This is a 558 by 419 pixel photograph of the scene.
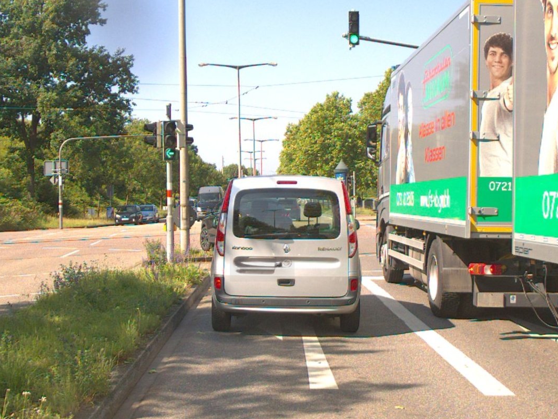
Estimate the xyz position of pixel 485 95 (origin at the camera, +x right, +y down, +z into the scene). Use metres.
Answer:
(2.25, -1.18, 9.23)

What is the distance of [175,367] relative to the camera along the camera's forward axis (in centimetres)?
780

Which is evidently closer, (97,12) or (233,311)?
(233,311)

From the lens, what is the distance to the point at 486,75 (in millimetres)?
9299

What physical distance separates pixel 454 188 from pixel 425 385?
9.03 ft

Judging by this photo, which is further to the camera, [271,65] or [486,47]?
[271,65]

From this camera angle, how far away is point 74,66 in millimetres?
66894

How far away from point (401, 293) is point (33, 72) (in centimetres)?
5969

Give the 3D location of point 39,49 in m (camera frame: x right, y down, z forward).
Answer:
(-18.64, -11.81, 65.71)

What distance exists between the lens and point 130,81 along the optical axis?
236ft

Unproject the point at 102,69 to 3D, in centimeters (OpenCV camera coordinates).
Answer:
(-1475, -1110, 7071)

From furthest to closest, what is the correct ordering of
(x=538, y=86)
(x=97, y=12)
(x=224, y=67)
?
(x=97, y=12), (x=224, y=67), (x=538, y=86)

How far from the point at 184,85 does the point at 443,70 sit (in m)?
11.2

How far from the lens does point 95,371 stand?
19.1ft

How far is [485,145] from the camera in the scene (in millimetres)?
9224

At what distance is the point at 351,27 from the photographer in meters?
21.1

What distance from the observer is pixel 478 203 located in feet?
30.6

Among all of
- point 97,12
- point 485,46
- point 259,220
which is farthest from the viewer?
point 97,12

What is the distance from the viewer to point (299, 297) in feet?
30.4

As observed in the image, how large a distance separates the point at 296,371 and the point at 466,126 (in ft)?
11.0

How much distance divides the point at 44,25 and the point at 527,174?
207 ft

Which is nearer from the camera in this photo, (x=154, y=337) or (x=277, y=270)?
(x=154, y=337)

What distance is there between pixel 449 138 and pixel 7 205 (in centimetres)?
4663
